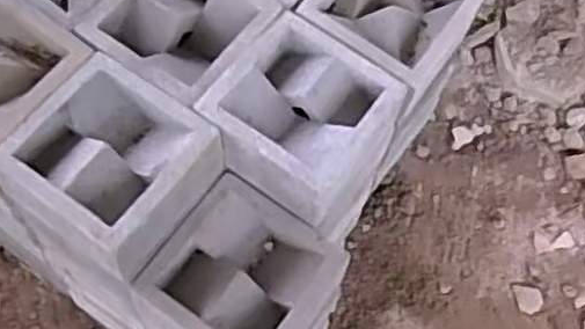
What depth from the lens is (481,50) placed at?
1686 millimetres

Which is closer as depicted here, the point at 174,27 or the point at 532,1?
the point at 174,27

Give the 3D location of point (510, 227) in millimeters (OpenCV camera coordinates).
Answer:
(422, 122, 1579)

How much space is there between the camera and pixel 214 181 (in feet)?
3.41

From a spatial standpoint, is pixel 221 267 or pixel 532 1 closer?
pixel 221 267

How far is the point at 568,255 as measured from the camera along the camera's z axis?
1560 millimetres

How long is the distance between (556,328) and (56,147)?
0.98 meters

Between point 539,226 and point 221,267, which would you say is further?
point 539,226

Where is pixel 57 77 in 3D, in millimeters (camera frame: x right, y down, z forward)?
(-291, -108, 1004)

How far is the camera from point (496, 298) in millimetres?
1523

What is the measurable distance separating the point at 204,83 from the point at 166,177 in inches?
5.26

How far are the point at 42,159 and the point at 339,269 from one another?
39.7 cm

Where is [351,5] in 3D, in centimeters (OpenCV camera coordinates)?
(8.3, -22.3, 112.6)

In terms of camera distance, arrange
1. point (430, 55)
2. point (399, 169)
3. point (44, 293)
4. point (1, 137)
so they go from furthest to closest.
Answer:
point (399, 169) > point (44, 293) > point (430, 55) > point (1, 137)

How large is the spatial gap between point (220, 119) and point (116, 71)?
0.476ft

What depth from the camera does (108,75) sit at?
100.3 cm

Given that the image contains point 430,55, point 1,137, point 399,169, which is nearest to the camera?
point 1,137

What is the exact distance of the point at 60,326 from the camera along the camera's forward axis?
1.45 meters

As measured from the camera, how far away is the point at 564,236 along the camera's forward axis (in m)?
1.57

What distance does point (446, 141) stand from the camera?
5.409ft

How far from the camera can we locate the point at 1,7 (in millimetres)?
1040

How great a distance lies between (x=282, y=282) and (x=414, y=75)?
313 mm

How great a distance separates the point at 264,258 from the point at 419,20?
38.8cm
